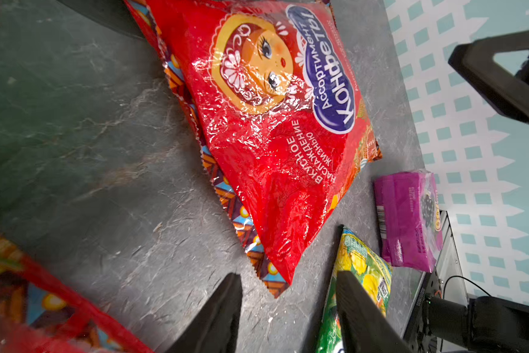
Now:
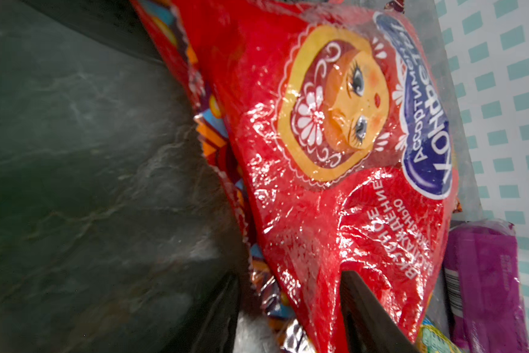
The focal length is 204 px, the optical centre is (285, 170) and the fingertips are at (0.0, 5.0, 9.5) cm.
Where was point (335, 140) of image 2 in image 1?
[255, 86]
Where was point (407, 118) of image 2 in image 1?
[309, 76]
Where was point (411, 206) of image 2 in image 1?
[319, 137]
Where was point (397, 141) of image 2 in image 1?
[305, 92]
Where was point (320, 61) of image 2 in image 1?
[236, 35]
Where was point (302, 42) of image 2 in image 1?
[222, 24]
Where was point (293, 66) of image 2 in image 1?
[217, 37]
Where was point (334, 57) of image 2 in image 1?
[246, 33]
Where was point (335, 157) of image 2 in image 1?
[257, 98]
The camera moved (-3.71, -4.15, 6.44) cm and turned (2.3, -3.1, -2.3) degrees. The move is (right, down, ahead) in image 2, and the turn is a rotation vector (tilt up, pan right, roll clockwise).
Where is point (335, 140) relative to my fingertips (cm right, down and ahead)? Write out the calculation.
Same point in image 1: (255, 86)
Lens distortion: small
Corrected for the turn = (255, 86) rotated by (-2.3, 3.1, 2.3) degrees = (270, 95)
Parallax in x = 270 - 335 = -65 px
Pixels from centre = 270 - 285 = -15 px
Depth = (focal length · move right - pixels from centre · move ahead) / parallax = (204 · (-3.71) - (-15) · 6.44) / (-65) = (-756.84 - (-96.6)) / (-65) = -660.24 / (-65) = 10.2 cm
Right of the camera = (x - centre x) · depth / focal length = (335 - 285) · 10.2 / 204 = 2.5 cm
Down from the camera = (y - centre y) · depth / focal length = (140 - 170) · 10.2 / 204 = -1.5 cm
Offset = (right, down, depth) - fingertips = (2.5, -1.5, 10.2) - (0.0, 5.0, 9.5) = (2.5, -6.5, 0.7) cm
Would the fingertips close on that exact spot? no
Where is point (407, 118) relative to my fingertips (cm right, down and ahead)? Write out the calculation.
Same point in image 1: (309, 76)
Lens distortion: small
Corrected for the turn = (309, 76) rotated by (-2.3, 3.1, 2.3) degrees = (323, 86)
Parallax in x = 323 - 407 = -84 px
Pixels from centre = 323 - 285 = 38 px
Depth = (focal length · move right - pixels from centre · move ahead) / parallax = (204 · (-3.71) - 38 · 6.44) / (-84) = (-756.84 - 244.72) / (-84) = -1001.56 / (-84) = 11.9 cm
Right of the camera ≈ 7.1 cm
Down from the camera ≈ -2.8 cm
Offset = (right, down, depth) - fingertips = (7.1, -2.8, 11.9) - (0.0, 5.0, 9.5) = (7.1, -7.8, 2.4) cm
Would the fingertips close on that exact spot? no
